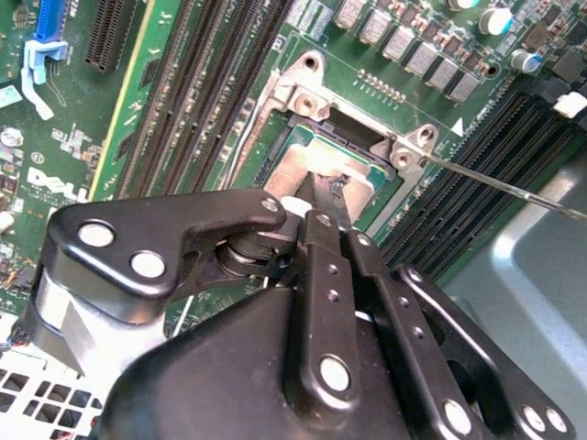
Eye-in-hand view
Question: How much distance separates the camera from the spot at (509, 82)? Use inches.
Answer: around 5.5in

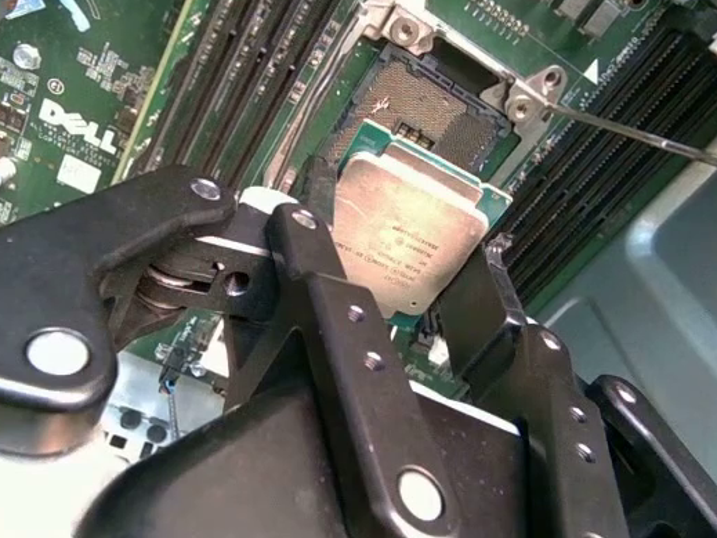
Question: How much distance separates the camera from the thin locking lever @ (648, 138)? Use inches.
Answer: around 5.5in

